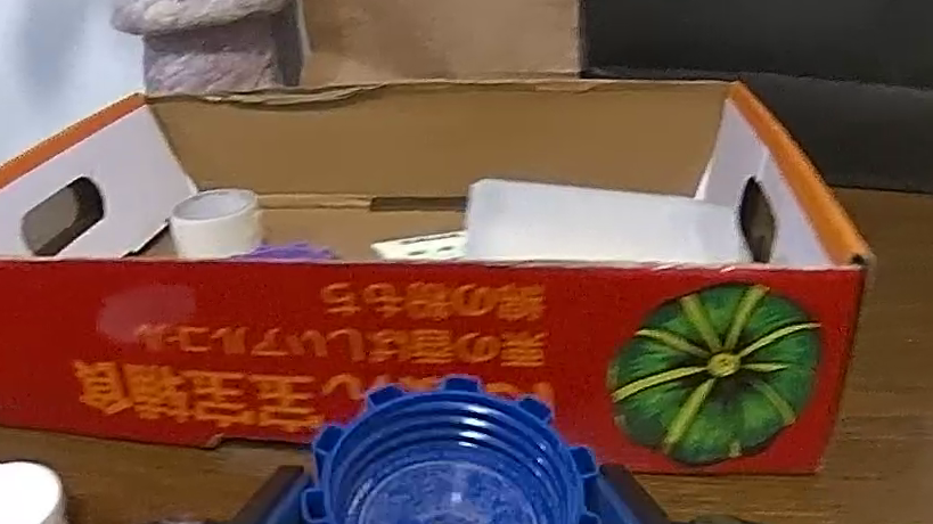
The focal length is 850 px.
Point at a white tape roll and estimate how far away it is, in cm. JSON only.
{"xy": [212, 226], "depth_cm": 38.1}
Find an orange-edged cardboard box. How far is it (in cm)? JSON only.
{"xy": [41, 303], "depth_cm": 24.2}
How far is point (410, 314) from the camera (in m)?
0.225
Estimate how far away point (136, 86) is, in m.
0.693
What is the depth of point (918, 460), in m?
0.234
